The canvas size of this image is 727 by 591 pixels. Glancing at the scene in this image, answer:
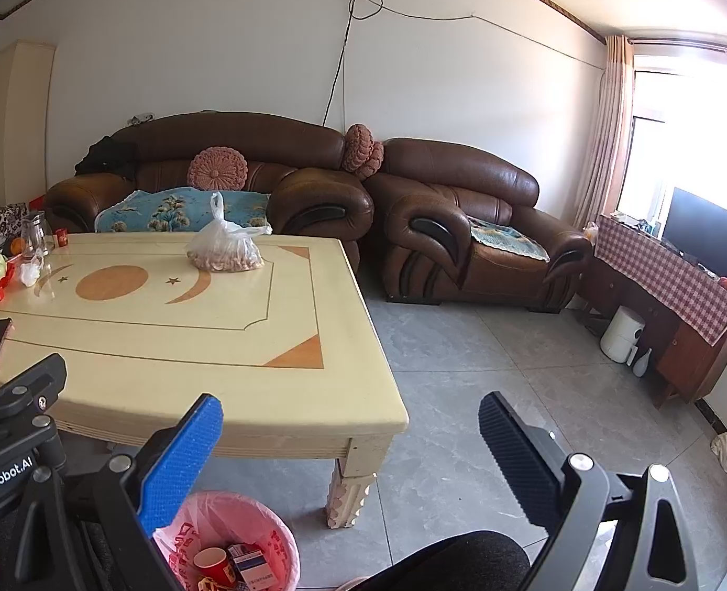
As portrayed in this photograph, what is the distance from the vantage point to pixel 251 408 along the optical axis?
41.0cm

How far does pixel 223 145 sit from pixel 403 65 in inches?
54.36

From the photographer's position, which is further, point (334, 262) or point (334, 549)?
point (334, 262)

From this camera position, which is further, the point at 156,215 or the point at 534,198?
the point at 534,198

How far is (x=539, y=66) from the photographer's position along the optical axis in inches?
76.92

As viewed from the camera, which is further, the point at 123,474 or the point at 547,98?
the point at 547,98

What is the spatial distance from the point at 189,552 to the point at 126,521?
659 millimetres

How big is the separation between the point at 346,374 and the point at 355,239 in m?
1.069

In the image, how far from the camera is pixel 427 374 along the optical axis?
1.263 meters

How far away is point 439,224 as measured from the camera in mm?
1565

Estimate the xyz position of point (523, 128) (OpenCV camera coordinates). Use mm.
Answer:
(1364, -1418, 2215)

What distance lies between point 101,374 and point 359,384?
43.1 cm

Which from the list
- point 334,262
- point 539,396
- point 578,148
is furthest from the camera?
point 578,148

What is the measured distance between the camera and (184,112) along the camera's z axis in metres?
1.747

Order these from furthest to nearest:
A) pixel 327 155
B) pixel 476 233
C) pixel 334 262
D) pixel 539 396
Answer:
1. pixel 327 155
2. pixel 476 233
3. pixel 539 396
4. pixel 334 262

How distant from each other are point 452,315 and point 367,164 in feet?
3.544

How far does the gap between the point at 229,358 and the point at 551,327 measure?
198.7 cm

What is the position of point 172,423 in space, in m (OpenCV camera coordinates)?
(-0.263, 0.175, 0.362)

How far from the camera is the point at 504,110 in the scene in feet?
6.977

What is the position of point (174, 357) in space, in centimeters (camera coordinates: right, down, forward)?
(-31.2, 10.2, 46.1)

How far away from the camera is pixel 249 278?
2.466 ft

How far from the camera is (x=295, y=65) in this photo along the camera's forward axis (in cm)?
176.8

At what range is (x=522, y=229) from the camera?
2.074 meters
